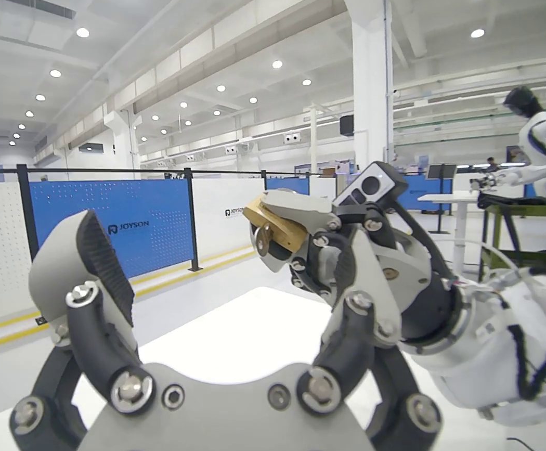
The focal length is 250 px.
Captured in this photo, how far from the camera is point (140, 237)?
7.220 ft

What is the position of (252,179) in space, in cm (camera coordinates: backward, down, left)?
(-345.4, -63.5, 27.8)

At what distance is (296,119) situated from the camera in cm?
715.0

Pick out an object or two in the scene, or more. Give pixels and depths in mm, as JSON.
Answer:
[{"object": "key", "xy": [262, 240], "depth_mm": 206}]

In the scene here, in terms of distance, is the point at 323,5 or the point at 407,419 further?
the point at 323,5

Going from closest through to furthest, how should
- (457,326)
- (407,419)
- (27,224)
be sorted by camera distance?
1. (407,419)
2. (457,326)
3. (27,224)

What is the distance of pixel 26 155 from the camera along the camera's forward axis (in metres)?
6.574

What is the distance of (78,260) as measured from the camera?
91 mm

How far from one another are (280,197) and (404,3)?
614.0 cm

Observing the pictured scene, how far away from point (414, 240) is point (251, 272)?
258.4 cm

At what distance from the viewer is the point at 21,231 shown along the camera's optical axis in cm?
145.4

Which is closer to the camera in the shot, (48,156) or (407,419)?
(407,419)

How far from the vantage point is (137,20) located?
13.880ft

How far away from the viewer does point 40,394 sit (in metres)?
0.069

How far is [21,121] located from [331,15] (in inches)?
329.06

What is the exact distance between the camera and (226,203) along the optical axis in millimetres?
3107

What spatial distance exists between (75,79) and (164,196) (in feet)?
18.638

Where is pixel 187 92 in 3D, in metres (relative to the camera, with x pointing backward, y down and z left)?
(-5.935, -3.367, 2.130)
